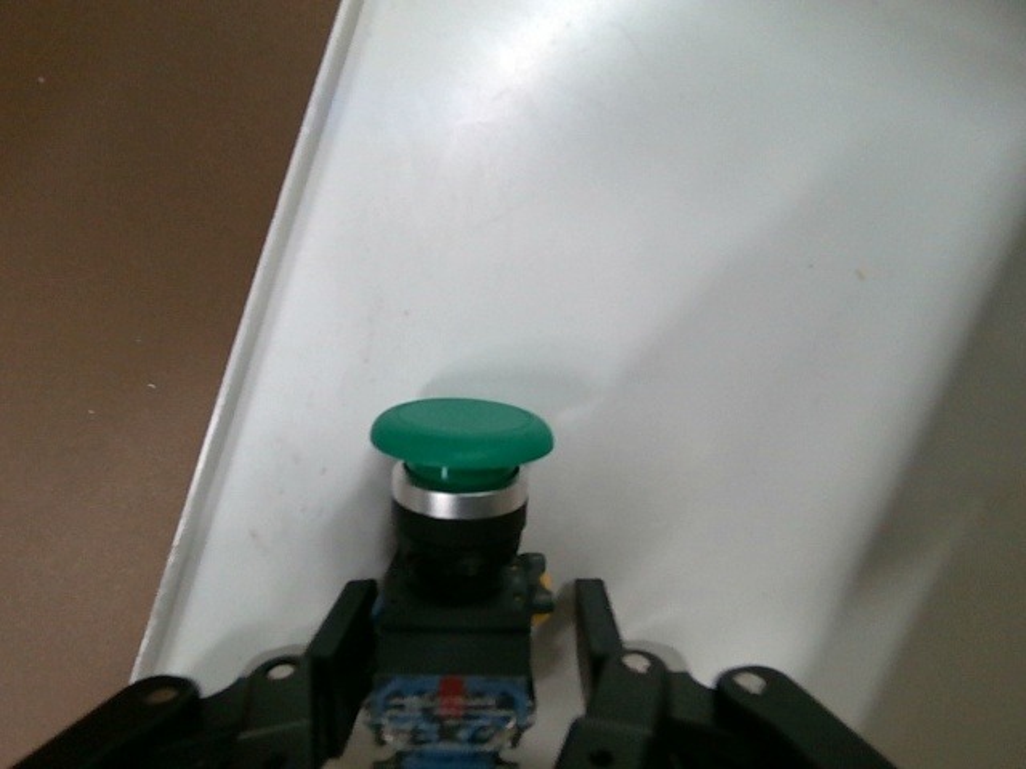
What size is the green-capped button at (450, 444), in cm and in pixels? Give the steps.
Real size ≈ 3.5 cm
Endpoints: (374, 444), (552, 444)
Apparent size = 552 - 374 = 178 px
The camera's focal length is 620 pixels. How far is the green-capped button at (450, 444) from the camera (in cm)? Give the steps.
Depth = focal length * real size / apparent size = 620 * 3.5 / 178 = 12.2 cm
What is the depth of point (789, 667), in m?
0.16
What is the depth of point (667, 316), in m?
0.15
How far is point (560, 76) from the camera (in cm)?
13.7
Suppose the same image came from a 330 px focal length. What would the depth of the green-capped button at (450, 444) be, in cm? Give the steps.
Depth = focal length * real size / apparent size = 330 * 3.5 / 178 = 6.5 cm
